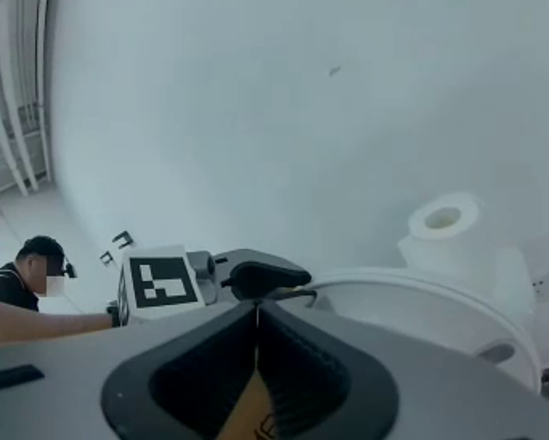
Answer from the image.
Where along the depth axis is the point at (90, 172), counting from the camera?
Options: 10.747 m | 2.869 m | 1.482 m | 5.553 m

1.482 m

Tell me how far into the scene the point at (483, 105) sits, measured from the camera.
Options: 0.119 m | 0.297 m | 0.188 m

0.297 m

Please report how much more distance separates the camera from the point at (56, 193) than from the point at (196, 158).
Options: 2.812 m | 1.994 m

1.994 m

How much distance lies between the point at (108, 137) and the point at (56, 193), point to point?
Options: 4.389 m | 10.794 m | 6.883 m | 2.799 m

2.799 m

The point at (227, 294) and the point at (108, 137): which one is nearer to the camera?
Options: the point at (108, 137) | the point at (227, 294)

the point at (227, 294)

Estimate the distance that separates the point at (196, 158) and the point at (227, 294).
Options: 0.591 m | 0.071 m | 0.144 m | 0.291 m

0.591 m

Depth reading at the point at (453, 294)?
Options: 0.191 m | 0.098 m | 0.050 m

0.191 m

